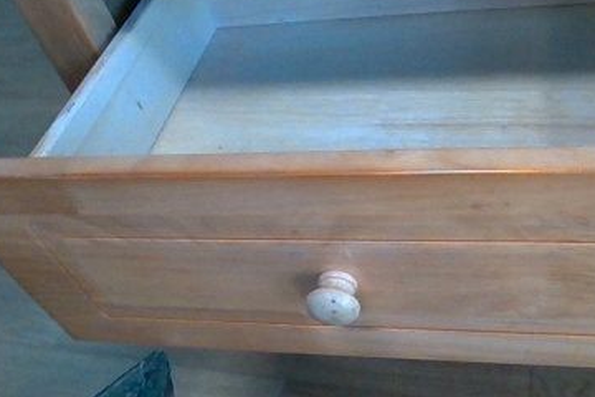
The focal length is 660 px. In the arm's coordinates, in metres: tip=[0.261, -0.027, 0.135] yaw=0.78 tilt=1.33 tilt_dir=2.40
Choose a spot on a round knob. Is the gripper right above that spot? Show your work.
Round knob: pixel (333, 303)
Where the gripper would land: below the image
Offset right in the image ≈ -0.052 m
Offset up in the image ≈ 0.127 m
Image right, in the arm's axes = (cos(yaw), sin(yaw)) = (cos(0.78), sin(0.78)) = (0.711, 0.703)
Image up, in the arm's axes = (-sin(yaw), cos(yaw)) = (-0.703, 0.711)
Move = offset right * image right + offset up * image up = -0.052 * (0.711, 0.703) + 0.127 * (-0.703, 0.711) = (-0.126, 0.054) m
Target = tip + move = (0.261, -0.027) + (-0.126, 0.054) = (0.135, 0.027) m
Distance to move = sqrt((-0.126)^2 + 0.054^2) = 0.137 m
Lined up (within 0.02 m)? 0.137 >= 0.02, so no
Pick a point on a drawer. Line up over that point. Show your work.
Drawer: pixel (359, 113)
Where the gripper would land: below the image
Offset right in the image ≈ -0.052 m
Offset up in the image ≈ 0.317 m
Image right, in the arm's axes = (cos(yaw), sin(yaw)) = (cos(0.78), sin(0.78)) = (0.711, 0.703)
Image up, in the arm's axes = (-sin(yaw), cos(yaw)) = (-0.703, 0.711)
Move = offset right * image right + offset up * image up = -0.052 * (0.711, 0.703) + 0.317 * (-0.703, 0.711) = (-0.260, 0.189) m
Target = tip + move = (0.261, -0.027) + (-0.260, 0.189) = (0.001, 0.162) m
Distance to move = sqrt((-0.260)^2 + 0.189^2) = 0.321 m
Lined up already (within 0.02 m)? 0.321 >= 0.02, so no
